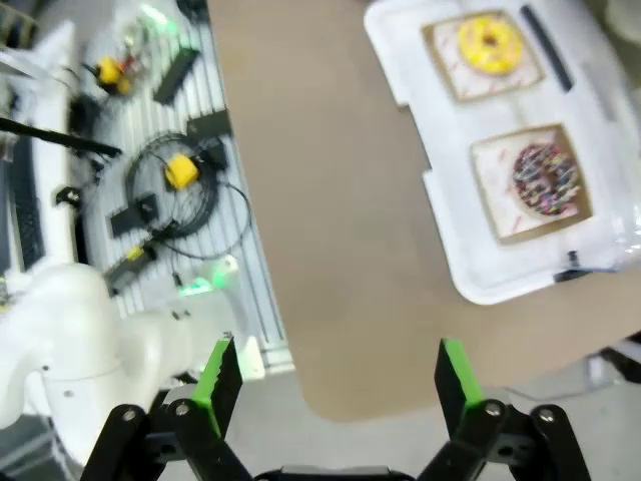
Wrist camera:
From the viewpoint of this photo, the surface at (179,19) is 72.1 centimetres away.
Relative to the camera, the sprinkled donut seen at (548,179) sits at a depth of 38.4 centimetres.
The estimated distance from the surface at (537,37) to the sprinkled donut seen at (548,179) is 23.6 centimetres.
By my estimate, the surface at (410,398) is 46.4 centimetres from the camera.
The distance from the camera to the surface at (449,332) is 45.2 centimetres.
